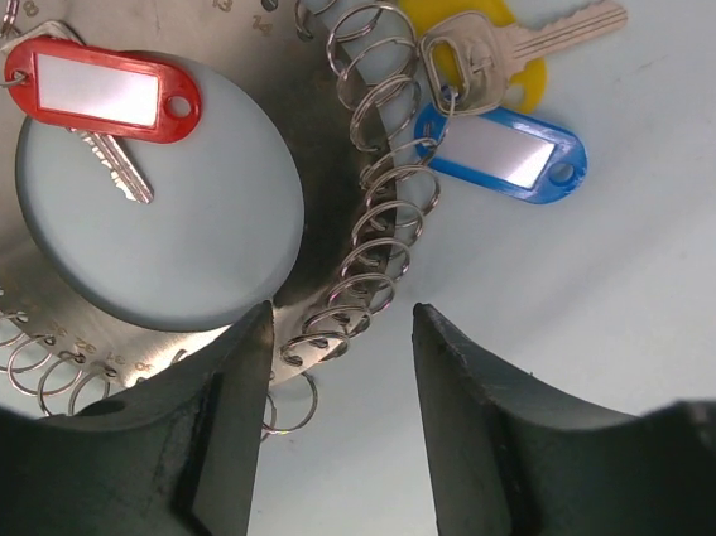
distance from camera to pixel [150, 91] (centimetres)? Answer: About 13.0 centimetres.
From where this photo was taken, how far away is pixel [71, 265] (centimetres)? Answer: About 15.6 centimetres.
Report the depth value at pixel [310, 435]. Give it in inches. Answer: About 7.1 inches.
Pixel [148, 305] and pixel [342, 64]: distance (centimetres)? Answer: About 9.9 centimetres.
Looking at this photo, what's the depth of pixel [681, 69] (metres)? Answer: About 0.131 metres.
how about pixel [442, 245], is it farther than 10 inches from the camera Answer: No.
